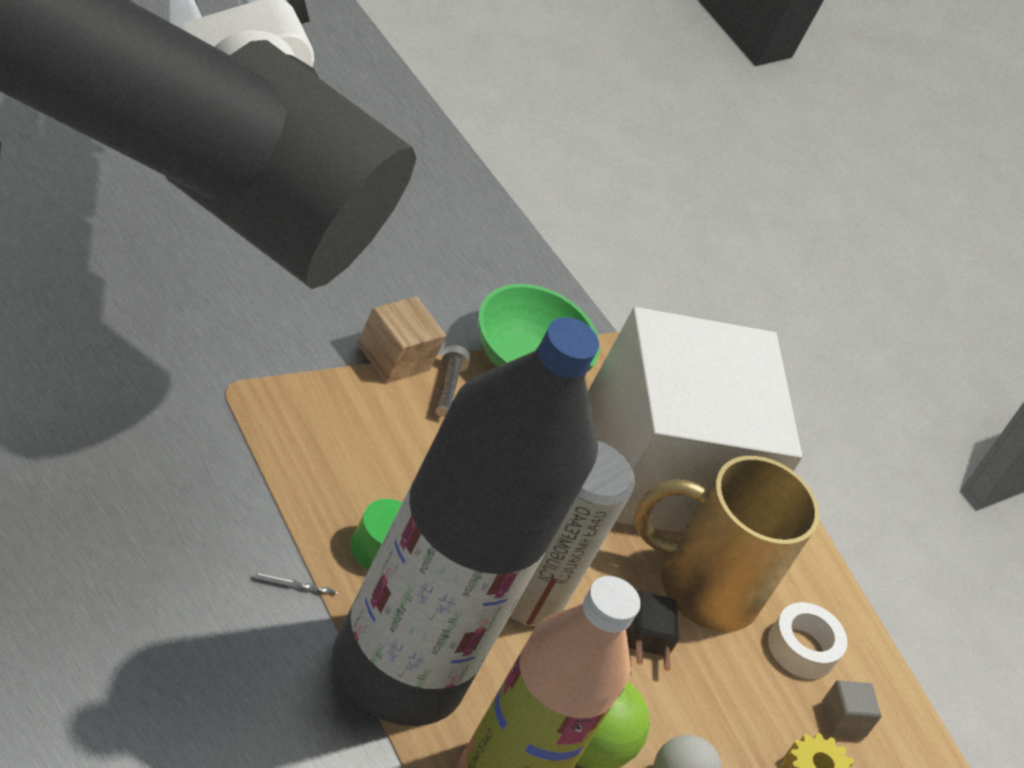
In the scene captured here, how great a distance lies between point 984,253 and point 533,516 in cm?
223.7

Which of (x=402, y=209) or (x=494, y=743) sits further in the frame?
(x=402, y=209)

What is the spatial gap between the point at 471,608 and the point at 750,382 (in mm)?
341

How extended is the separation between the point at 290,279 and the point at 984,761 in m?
1.426

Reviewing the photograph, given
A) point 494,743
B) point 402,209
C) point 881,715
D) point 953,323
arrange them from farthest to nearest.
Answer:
point 953,323, point 402,209, point 881,715, point 494,743

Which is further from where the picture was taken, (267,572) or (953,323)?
(953,323)

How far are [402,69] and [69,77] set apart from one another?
1.863 ft

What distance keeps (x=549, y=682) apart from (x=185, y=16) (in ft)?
1.789

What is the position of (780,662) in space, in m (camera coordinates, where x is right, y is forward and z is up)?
(0.178, 1.826, -0.185)

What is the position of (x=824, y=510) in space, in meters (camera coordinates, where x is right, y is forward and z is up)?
(0.369, 3.246, -0.149)

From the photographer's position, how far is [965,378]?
3.495 m

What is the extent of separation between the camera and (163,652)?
166.3cm

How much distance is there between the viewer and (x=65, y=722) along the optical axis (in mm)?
1605

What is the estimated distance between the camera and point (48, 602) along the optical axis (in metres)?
1.658

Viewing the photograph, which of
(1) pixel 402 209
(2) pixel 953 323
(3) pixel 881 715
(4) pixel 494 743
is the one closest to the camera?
(4) pixel 494 743

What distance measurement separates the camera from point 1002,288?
3.644 meters

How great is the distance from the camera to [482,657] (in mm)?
1663

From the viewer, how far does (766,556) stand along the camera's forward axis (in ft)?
5.813

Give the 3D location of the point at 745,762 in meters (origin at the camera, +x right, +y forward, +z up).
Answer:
(0.149, 1.760, -0.242)

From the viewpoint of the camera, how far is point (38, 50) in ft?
5.094

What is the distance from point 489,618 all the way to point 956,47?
99.70 inches

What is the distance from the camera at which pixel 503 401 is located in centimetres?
152.0

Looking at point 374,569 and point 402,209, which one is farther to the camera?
point 402,209
